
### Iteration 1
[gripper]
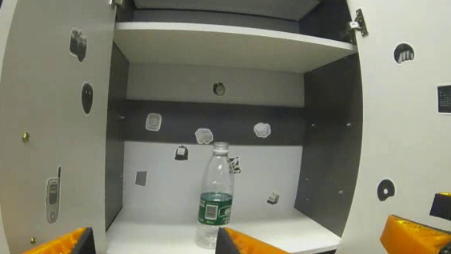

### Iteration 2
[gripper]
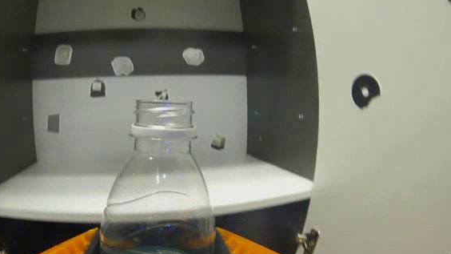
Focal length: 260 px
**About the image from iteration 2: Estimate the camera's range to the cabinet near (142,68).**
51 cm

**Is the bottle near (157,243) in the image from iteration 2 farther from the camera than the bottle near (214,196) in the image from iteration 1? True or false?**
False

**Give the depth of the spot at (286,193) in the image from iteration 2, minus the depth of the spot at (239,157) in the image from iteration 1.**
-34 cm

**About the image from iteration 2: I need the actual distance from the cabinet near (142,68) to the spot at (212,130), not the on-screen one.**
22 cm

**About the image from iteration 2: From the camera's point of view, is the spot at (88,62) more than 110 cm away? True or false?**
False

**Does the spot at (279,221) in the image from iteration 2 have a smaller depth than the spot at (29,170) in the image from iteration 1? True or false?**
False

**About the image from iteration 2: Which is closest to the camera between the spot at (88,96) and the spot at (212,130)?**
The spot at (88,96)

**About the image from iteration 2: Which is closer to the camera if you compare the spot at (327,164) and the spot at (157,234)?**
The spot at (157,234)

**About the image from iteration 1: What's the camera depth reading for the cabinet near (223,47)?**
51 cm

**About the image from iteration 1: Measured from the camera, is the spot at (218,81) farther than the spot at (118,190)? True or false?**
True

